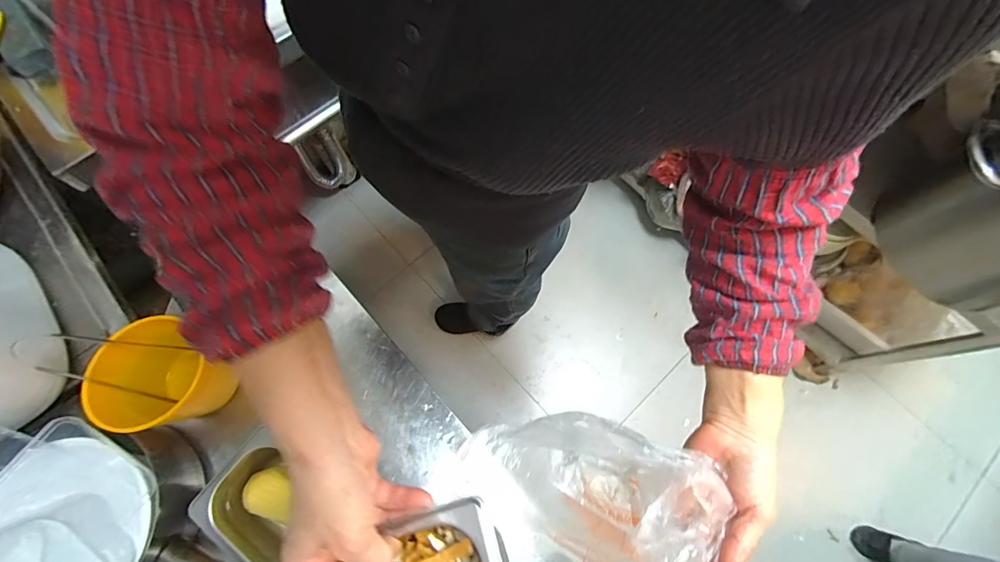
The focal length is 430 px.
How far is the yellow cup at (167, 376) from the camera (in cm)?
48.0
